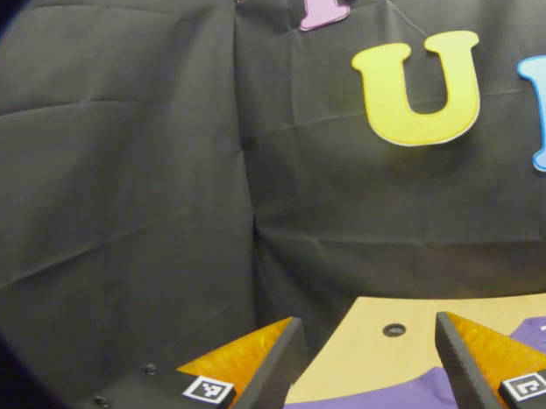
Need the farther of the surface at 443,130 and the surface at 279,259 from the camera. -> the surface at 279,259
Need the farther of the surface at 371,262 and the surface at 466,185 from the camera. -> the surface at 371,262
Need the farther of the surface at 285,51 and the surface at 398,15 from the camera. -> the surface at 285,51
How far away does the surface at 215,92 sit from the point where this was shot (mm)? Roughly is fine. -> 458 millimetres
